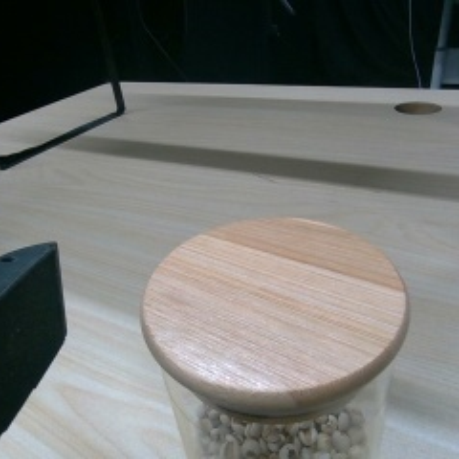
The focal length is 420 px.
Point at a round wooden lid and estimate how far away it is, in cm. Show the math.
Position in the image: (276, 301)
Edge pixels: (142, 317), (406, 317)
Span in the image = 406 - 142 = 264 px
True span: about 6.2 cm
Depth = focal length * true span / span in the image = 420 * 6.2 / 264 = 9.9 cm
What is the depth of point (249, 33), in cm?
170.9
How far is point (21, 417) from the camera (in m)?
0.180
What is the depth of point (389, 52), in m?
2.100
